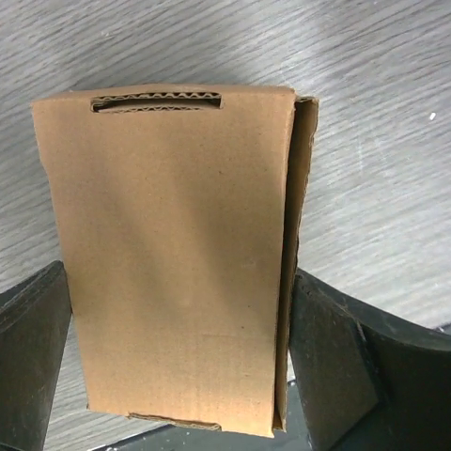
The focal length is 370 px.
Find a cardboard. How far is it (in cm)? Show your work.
Position in the image: (172, 176)
Edges: (59, 239), (295, 263)
Apparent size = sqrt((295 - 59)^2 + (263 - 239)^2) = 237 px
Physical size: about 8.0 cm
Distance from the camera = focal length * physical size / apparent size = 370 * 8.0 / 237 = 12.5 cm
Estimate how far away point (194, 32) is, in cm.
13.4
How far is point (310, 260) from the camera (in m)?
0.170
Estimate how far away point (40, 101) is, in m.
0.113
